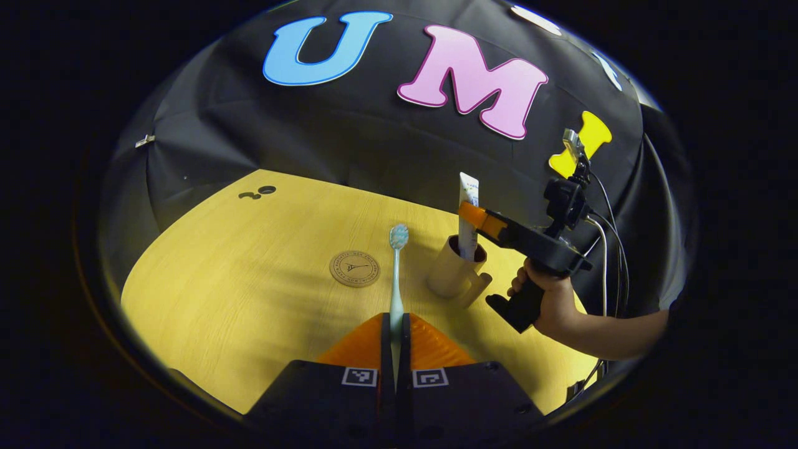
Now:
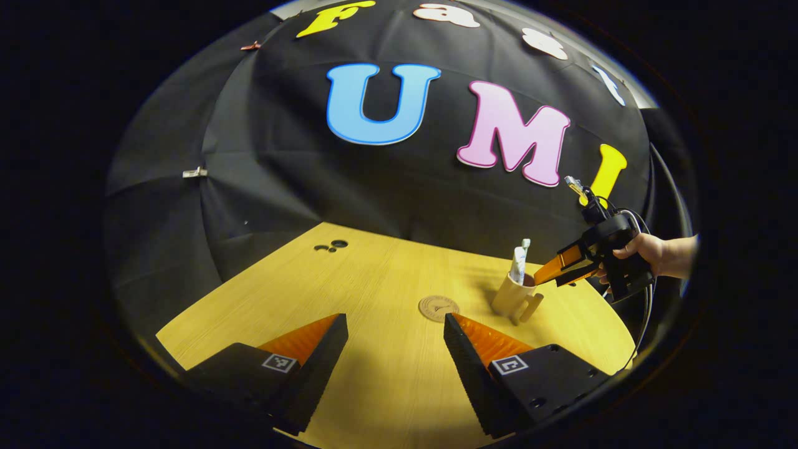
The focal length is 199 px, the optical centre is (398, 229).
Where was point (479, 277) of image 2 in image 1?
[415, 233]
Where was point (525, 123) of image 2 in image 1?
[489, 69]
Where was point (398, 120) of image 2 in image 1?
[334, 60]
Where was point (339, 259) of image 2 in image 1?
[260, 206]
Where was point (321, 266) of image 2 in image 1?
[239, 215]
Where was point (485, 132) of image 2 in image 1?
[435, 71]
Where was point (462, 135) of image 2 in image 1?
[406, 72]
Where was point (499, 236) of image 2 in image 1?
[447, 186]
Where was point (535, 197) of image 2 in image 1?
[495, 148]
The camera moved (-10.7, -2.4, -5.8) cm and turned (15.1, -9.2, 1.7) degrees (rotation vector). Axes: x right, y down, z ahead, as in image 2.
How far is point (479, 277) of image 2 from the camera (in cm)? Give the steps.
Same point in image 1: (415, 233)
Lens distortion: too large to triangulate
Depth by eye: about 51.5 cm
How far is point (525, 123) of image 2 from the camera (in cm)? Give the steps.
Same point in image 1: (489, 69)
Lens distortion: too large to triangulate
Depth by eye: about 42.3 cm
